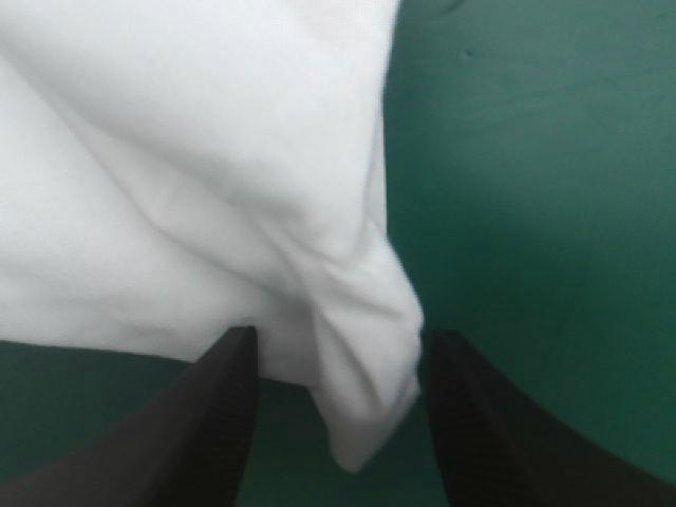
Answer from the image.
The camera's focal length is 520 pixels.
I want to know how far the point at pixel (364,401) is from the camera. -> 11.4 centimetres
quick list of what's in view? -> white cloth, green surface, two dark gripper fingers
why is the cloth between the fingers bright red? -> It isn't red, the cloth between the fingers is white.
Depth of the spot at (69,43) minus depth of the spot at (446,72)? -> -2.9 centimetres
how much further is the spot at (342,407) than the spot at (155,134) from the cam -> 2.8 centimetres
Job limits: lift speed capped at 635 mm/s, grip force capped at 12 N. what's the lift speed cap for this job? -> The lift speed is capped at 635 mm/s.
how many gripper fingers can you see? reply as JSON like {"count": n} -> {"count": 2}
